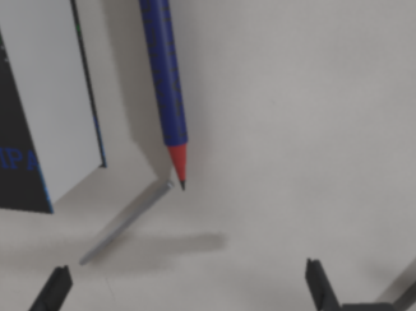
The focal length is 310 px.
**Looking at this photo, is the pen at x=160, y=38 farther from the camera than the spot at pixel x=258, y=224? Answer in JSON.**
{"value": false}

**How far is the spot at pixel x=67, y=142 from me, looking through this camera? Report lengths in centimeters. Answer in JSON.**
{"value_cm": 11.0}

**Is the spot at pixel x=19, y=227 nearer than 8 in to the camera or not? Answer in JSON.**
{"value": true}

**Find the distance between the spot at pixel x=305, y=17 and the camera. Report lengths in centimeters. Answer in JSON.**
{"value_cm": 9.5}

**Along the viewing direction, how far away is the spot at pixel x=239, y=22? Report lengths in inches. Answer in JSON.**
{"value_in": 3.9}

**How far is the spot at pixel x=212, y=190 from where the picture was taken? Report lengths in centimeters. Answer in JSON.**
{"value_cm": 12.7}

